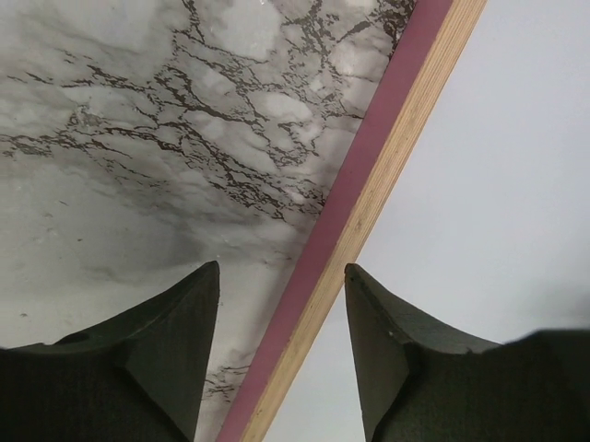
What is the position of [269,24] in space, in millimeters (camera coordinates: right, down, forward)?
(-10, -71, 126)

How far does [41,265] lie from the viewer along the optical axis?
0.131m

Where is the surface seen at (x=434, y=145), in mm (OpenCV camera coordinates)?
(69, -41, 182)

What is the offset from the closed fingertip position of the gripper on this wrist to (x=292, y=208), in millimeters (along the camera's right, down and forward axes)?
(4, -27, 16)

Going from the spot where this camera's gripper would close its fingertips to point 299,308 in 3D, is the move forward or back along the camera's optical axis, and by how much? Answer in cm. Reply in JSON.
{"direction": "forward", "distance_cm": 2.1}

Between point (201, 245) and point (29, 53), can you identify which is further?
point (201, 245)

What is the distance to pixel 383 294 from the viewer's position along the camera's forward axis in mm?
107

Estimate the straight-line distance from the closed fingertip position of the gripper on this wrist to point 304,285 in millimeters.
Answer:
25

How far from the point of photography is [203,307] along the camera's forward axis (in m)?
0.121

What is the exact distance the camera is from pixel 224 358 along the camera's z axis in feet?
0.624

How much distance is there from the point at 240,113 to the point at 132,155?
0.042 meters

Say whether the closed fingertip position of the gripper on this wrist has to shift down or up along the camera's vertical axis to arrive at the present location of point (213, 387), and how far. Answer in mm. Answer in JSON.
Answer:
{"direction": "down", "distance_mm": 70}

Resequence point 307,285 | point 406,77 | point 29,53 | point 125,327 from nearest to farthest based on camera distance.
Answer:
point 125,327, point 29,53, point 406,77, point 307,285

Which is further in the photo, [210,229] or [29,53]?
[210,229]

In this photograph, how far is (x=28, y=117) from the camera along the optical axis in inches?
4.32

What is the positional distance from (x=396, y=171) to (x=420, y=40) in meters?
0.051

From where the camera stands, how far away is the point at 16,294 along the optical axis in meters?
0.132

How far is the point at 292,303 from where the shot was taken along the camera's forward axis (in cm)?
17.6

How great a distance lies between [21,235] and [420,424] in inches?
5.36

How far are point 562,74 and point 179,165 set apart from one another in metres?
0.209

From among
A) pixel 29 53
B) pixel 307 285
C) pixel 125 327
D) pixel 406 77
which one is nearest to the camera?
pixel 125 327

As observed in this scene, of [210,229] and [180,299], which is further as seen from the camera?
[210,229]

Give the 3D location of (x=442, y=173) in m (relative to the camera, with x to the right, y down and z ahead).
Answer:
(0.078, -0.028, 0.193)

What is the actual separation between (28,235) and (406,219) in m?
0.170

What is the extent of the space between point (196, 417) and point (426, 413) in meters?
0.082

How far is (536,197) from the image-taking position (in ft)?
0.788

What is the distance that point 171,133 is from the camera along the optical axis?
5.08 inches
